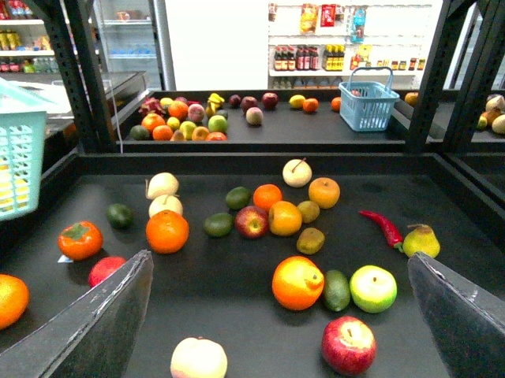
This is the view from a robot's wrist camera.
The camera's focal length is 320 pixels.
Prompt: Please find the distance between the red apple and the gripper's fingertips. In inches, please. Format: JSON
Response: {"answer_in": 17.3}

